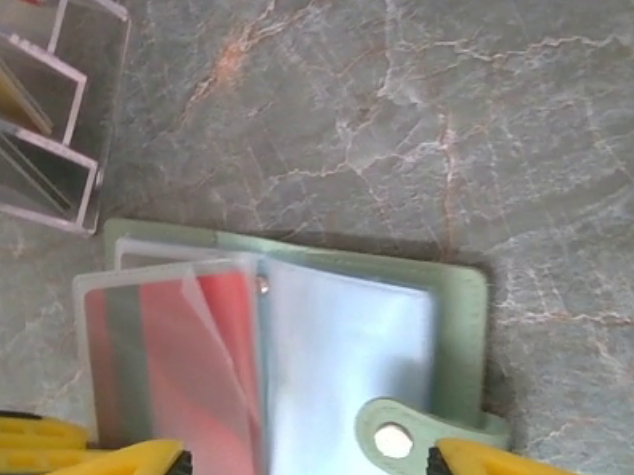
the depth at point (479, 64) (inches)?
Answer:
7in.
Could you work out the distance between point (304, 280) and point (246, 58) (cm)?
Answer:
8cm.
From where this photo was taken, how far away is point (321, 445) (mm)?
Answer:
197mm.
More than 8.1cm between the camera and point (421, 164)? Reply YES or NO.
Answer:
YES.
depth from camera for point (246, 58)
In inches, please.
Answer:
8in.
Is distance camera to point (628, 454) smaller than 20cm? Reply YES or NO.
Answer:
YES.
